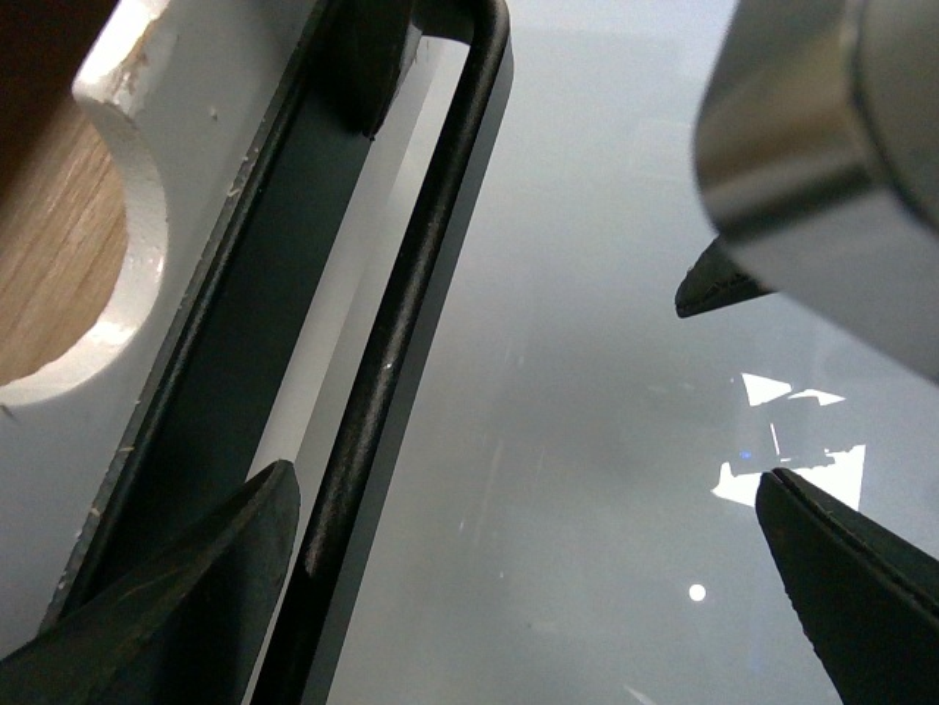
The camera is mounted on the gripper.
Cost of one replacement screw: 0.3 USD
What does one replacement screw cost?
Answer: 0.3 USD
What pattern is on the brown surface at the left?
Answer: Wood grain
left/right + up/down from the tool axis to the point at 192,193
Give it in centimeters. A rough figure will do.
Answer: Left 5 cm and up 5 cm.
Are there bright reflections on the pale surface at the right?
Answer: Yes, bright white reflections show on it.
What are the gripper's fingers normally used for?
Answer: They are used for grasping and holding objects.
